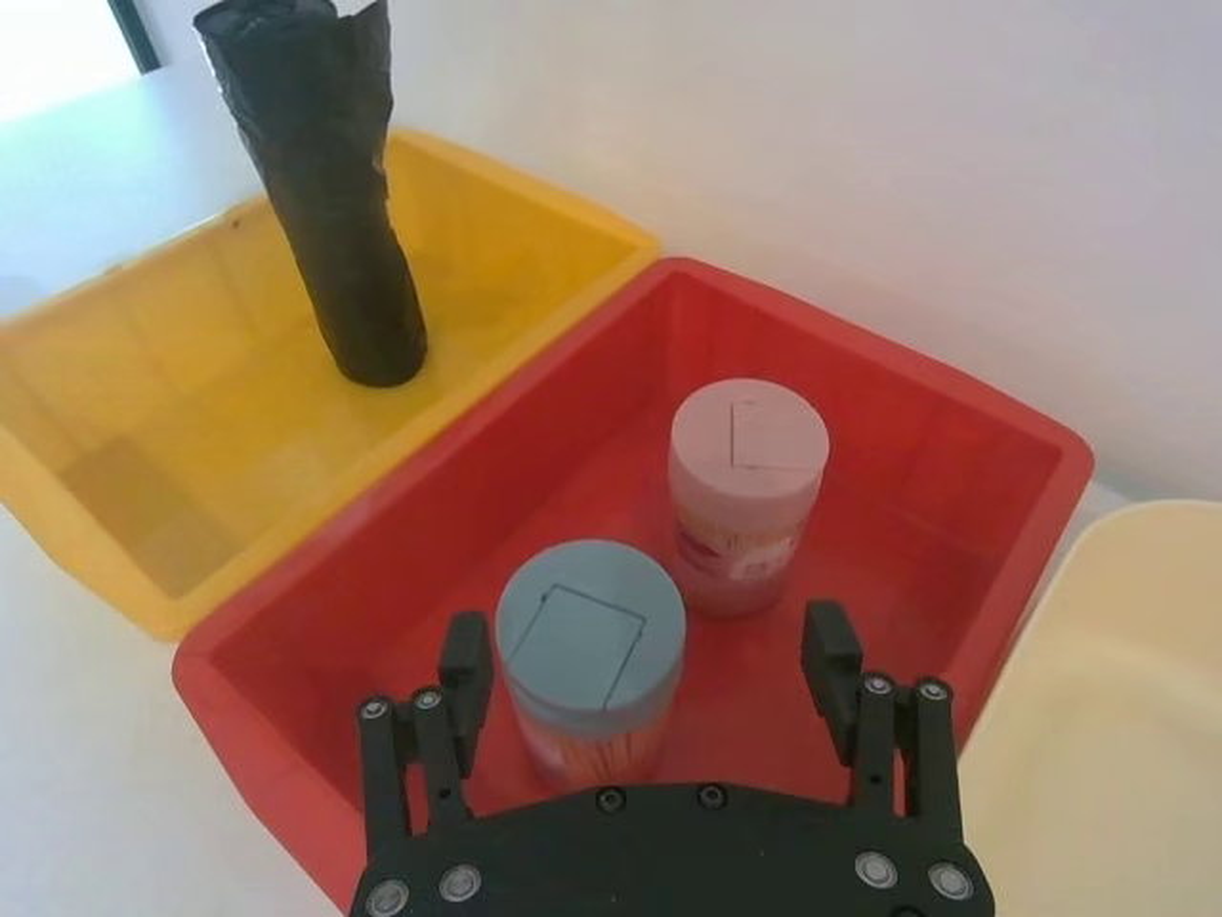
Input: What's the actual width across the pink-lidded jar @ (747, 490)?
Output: 4.4 centimetres
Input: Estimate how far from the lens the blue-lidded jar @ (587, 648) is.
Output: 19.1 centimetres
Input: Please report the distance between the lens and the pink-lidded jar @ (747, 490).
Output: 22.5 centimetres
